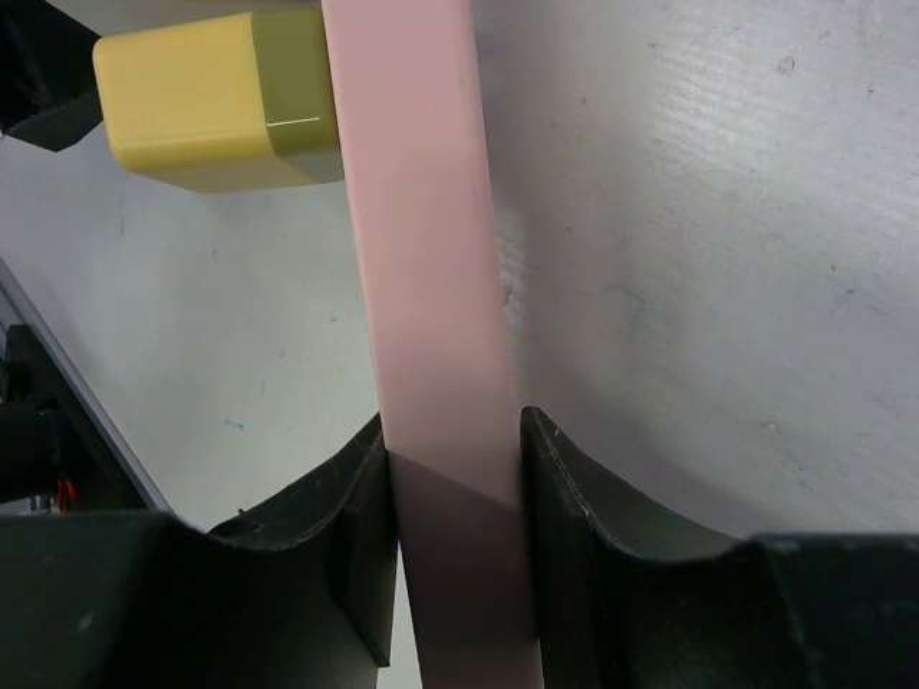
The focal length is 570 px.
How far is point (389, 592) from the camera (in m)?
0.116
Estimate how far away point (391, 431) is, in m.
0.111
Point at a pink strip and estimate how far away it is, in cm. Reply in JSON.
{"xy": [399, 53], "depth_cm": 9.7}
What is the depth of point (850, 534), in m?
0.033
